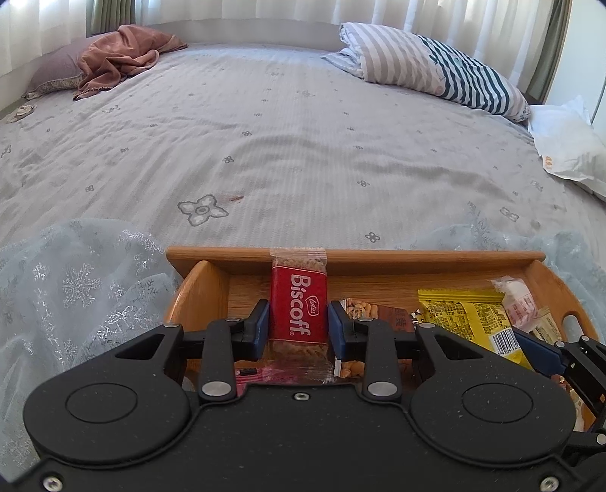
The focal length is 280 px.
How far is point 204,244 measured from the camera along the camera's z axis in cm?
21.7

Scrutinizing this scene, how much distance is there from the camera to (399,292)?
0.652 feet

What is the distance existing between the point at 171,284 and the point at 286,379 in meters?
0.091

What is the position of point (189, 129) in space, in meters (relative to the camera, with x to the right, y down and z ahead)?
(-0.160, -0.156, 0.361)

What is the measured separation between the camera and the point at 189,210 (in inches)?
9.51

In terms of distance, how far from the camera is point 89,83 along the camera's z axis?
487mm

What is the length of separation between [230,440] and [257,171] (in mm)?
281

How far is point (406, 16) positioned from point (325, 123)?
1.126 meters

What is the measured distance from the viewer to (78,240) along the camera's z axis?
18.3 centimetres

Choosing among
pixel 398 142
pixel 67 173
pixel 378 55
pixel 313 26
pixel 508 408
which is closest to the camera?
pixel 508 408

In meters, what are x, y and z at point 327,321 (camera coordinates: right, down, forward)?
(0.013, 0.044, 0.145)

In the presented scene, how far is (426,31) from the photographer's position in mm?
1020

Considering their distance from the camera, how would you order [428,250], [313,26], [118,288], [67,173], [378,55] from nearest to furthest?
[118,288] < [428,250] < [67,173] < [378,55] < [313,26]

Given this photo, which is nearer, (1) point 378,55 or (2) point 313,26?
(1) point 378,55

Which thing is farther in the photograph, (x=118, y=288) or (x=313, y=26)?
(x=313, y=26)

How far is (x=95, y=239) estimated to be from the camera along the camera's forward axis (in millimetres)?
189

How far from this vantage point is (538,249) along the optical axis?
253 millimetres

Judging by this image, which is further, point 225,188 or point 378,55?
point 378,55

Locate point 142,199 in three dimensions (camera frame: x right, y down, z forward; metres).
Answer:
(-0.155, -0.038, 0.242)

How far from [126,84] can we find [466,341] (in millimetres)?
753

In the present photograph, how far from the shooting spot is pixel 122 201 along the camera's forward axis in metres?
0.237

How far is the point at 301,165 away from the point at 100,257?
0.228 m

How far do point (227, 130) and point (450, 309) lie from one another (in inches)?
13.60
